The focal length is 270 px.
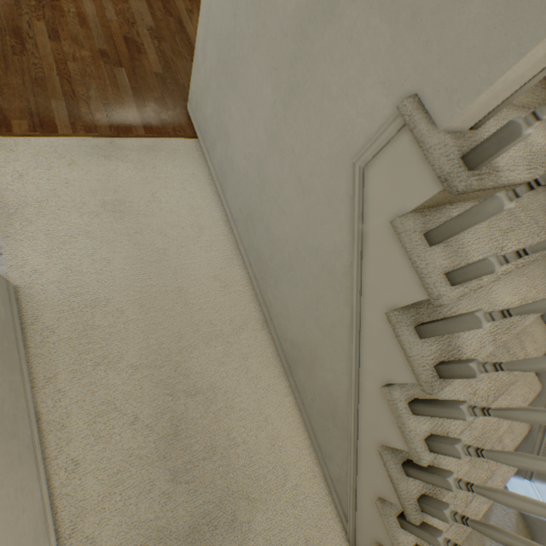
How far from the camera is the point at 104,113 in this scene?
6.45 ft

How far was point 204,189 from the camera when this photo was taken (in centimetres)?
206

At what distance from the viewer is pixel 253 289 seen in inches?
75.5

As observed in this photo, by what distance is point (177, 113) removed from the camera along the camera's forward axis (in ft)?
7.28

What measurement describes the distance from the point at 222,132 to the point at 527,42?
160 centimetres

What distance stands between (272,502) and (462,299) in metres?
1.44

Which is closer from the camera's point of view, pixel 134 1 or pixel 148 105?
pixel 148 105

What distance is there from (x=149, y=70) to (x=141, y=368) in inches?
92.8

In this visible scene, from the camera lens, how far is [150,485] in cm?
133

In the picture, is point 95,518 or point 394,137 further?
point 95,518

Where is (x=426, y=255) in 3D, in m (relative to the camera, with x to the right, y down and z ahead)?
(0.45, -0.05, 0.80)

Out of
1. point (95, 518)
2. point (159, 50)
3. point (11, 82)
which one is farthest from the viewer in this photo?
point (159, 50)

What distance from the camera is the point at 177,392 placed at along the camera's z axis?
1515mm

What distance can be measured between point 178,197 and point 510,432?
261 cm

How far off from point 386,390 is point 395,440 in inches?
9.7

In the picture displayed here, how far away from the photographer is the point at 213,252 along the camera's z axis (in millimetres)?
1901

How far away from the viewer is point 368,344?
1.09 m

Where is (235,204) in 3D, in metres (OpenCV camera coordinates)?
(-0.26, -0.48, 1.89)

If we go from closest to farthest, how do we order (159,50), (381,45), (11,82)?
(381,45)
(11,82)
(159,50)

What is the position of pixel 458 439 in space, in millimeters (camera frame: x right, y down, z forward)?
(613, 551, 901)

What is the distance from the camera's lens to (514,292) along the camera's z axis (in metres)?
1.23

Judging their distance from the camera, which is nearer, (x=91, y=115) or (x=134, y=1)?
(x=91, y=115)

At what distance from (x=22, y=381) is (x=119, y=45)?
2.57 m
